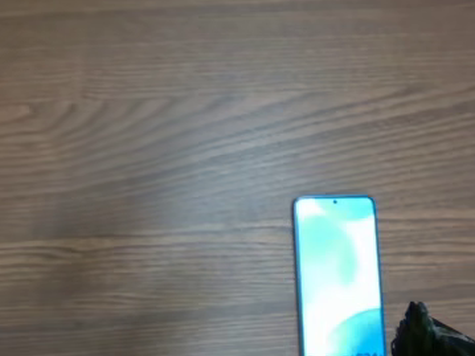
Prompt: How far to the side of the end effector does the phone lie? (in inches)
Response: It comes to 4.9 in to the right.

Prompt: At what distance from the camera does the phone appear? (in inches)
Response: About 15.1 in from the camera.

